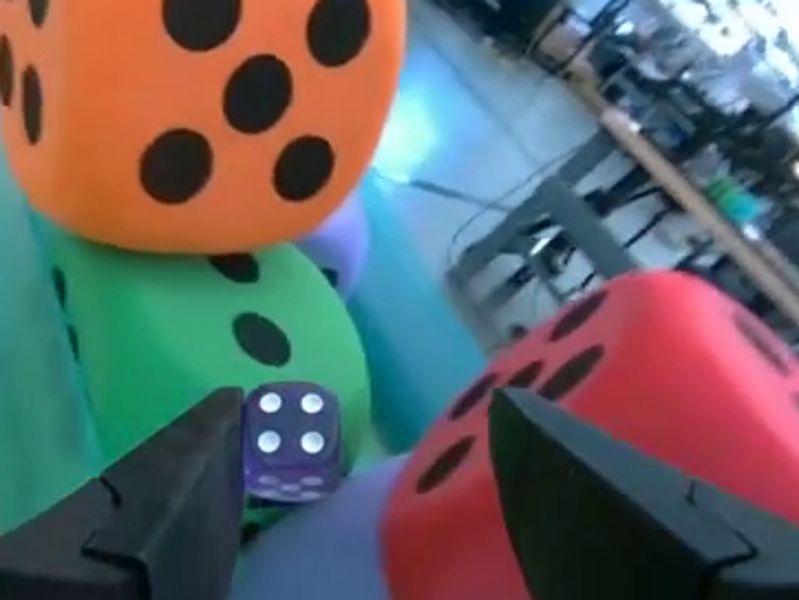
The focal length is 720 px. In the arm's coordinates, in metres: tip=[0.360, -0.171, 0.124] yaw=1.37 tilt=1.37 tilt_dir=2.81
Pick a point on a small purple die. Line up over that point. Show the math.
Small purple die: pixel (310, 466)
Where the gripper would land: (302, 475)
Error right in the image ≈ 0.001 m
Error up in the image ≈ 0.001 m
Image right, in the arm's axes = (cos(yaw), sin(yaw)) = (cos(1.37), sin(1.37)) = (0.199, 0.980)
Image up, in the arm's axes = (-sin(yaw), cos(yaw)) = (-0.980, 0.199)
Move = error right × image right + error up × image up = 0.001 × (0.199, 0.980) + 0.001 × (-0.980, 0.199) = (-0.001, 0.001) m
Goal = tip + move = (0.360, -0.171) + (-0.001, 0.001) = (0.359, -0.170) m
Distance to move = √((-0.001)² + 0.001²) = 0.001 m
Lined up before moving (within 0.02 m)? 0.001 < 0.02, so yes
